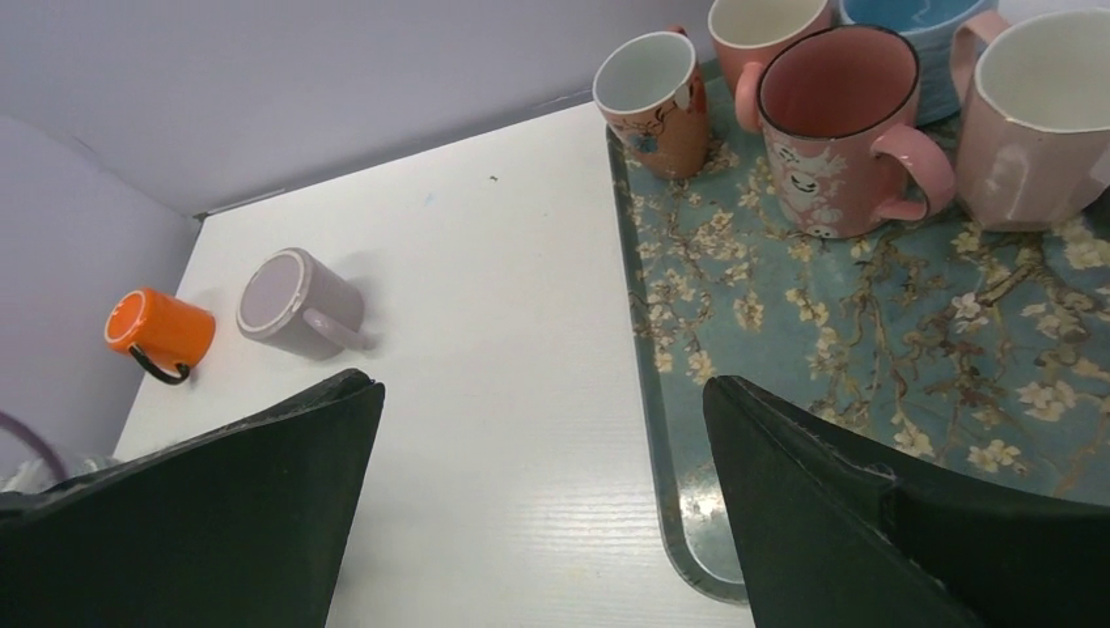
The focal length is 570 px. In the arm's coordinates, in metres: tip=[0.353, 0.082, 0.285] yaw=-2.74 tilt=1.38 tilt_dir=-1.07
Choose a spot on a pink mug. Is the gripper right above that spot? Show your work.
Pink mug: pixel (757, 26)
Where the gripper would land: (735, 514)
Error right in the picture ≈ 0.082 m
Error up in the picture ≈ 0.331 m
Picture right, in the arm's axes = (cos(yaw), sin(yaw)) = (cos(-2.74), sin(-2.74)) = (-0.920, -0.391)
Picture up, in the arm's axes = (-sin(yaw), cos(yaw)) = (0.391, -0.920)
Move = error right × picture right + error up × picture up = 0.082 × (-0.920, -0.391) + 0.331 × (0.391, -0.920) = (0.054, -0.337) m
New position = tip + move = (0.353, 0.082) + (0.054, -0.337) = (0.407, -0.255) m
Length of the move = √(0.054² + (-0.337)²) = 0.341 m
Lined up (within 0.02 m)? 0.341 ≥ 0.02, so no
